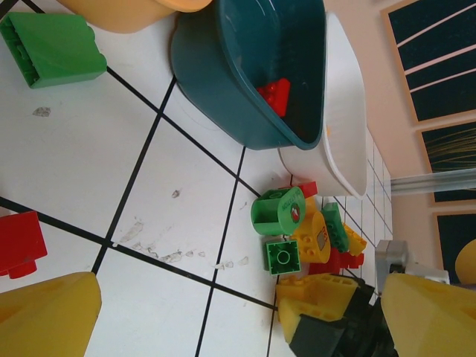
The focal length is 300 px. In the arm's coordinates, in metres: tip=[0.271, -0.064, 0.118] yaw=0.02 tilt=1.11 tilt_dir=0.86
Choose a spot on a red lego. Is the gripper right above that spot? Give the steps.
Red lego: at (22, 243)
Where the gripper would land: (76, 275)
Gap right in the picture ≈ -0.038 m
Gap up in the picture ≈ 0.014 m
Picture right, in the arm's axes = (cos(yaw), sin(yaw)) = (cos(0.02), sin(0.02)) = (1.000, 0.020)
Picture up, in the arm's axes = (-sin(yaw), cos(yaw)) = (-0.020, 1.000)
Move = gap right × picture right + gap up × picture up = -0.038 × (1.000, 0.020) + 0.014 × (-0.020, 1.000) = (-0.038, 0.013) m
Goal = tip + move = (0.271, -0.064) + (-0.038, 0.013) = (0.233, -0.051) m
Length of the move = √((-0.038)² + 0.013²) = 0.040 m
Lined up (within 0.02 m)? 0.040 ≥ 0.02, so no
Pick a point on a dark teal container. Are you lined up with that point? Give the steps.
Dark teal container: at (288, 41)
Where the gripper would land: (76, 275)
Gap right in the picture ≈ 0.210 m
Gap up in the picture ≈ 0.279 m
Picture right, in the arm's axes = (cos(yaw), sin(yaw)) = (cos(0.02), sin(0.02)) = (1.000, 0.020)
Picture up, in the arm's axes = (-sin(yaw), cos(yaw)) = (-0.020, 1.000)
Move = gap right × picture right + gap up × picture up = 0.210 × (1.000, 0.020) + 0.279 × (-0.020, 1.000) = (0.204, 0.283) m
Goal = tip + move = (0.271, -0.064) + (0.204, 0.283) = (0.475, 0.219) m
Length of the move = √(0.204² + 0.283²) = 0.349 m
Lined up (within 0.02 m)? 0.349 ≥ 0.02, so no
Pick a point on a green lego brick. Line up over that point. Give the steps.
Green lego brick: at (339, 239)
Where the gripper would land: (76, 275)
Gap right in the picture ≈ 0.333 m
Gap up in the picture ≈ 0.036 m
Picture right, in the arm's axes = (cos(yaw), sin(yaw)) = (cos(0.02), sin(0.02)) = (1.000, 0.020)
Picture up, in the arm's axes = (-sin(yaw), cos(yaw)) = (-0.020, 1.000)
Move = gap right × picture right + gap up × picture up = 0.333 × (1.000, 0.020) + 0.036 × (-0.020, 1.000) = (0.332, 0.043) m
Goal = tip + move = (0.271, -0.064) + (0.332, 0.043) = (0.603, -0.021) m
Length of the move = √(0.332² + 0.043²) = 0.335 m
Lined up to begin with (within 0.02 m)? 0.335 ≥ 0.02, so no
